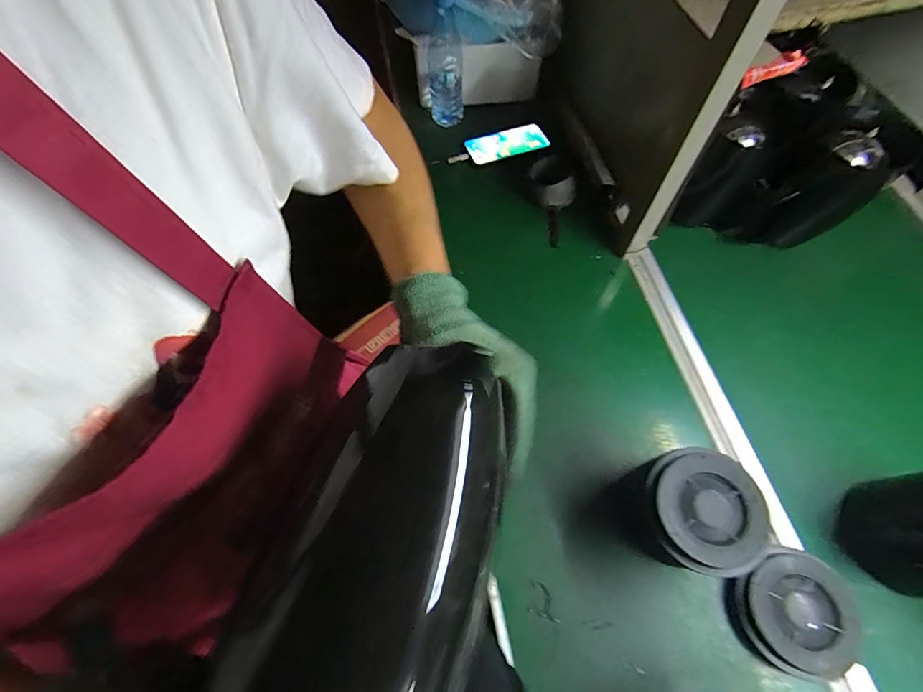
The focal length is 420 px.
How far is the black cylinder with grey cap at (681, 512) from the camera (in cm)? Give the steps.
Endpoints: (613, 511), (768, 511)
Actual size ~ 17.5 cm
Size in pixels = 768 - 613 = 155 px
Distance from the camera = focal length * actual size / size in pixels = 420 * 17.5 / 155 = 47.4 cm
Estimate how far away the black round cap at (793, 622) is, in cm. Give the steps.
Endpoints: (759, 562), (843, 676)
Actual size ~ 15.4 cm
Size in pixels = sqrt((843 - 759)**2 + (676 - 562)**2) = 142 px
Distance from the camera = focal length * actual size / size in pixels = 420 * 15.4 / 142 = 45.5 cm
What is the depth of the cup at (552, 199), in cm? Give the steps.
Endpoints: (530, 166), (557, 247)
Actual size ~ 14.7 cm
Size in pixels = sqrt((557 - 530)**2 + (247 - 166)**2) = 85 px
Distance from the camera = focal length * actual size / size in pixels = 420 * 14.7 / 85 = 72.6 cm
